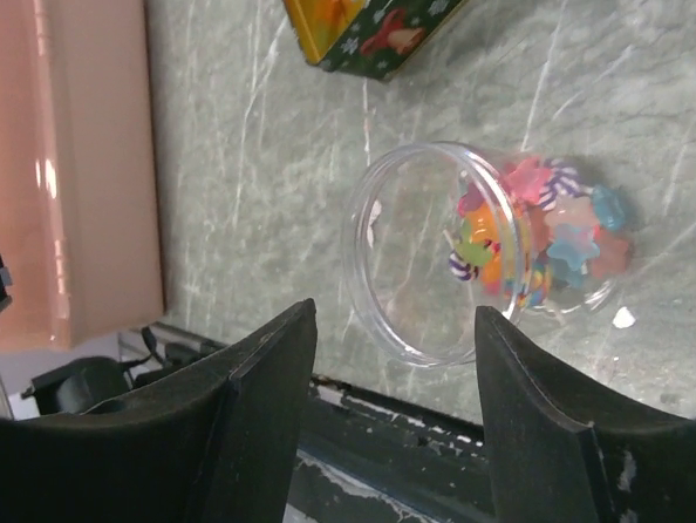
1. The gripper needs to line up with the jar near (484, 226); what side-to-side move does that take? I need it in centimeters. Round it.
right by 4 centimeters
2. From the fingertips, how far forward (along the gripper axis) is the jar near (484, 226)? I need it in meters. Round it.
about 0.09 meters
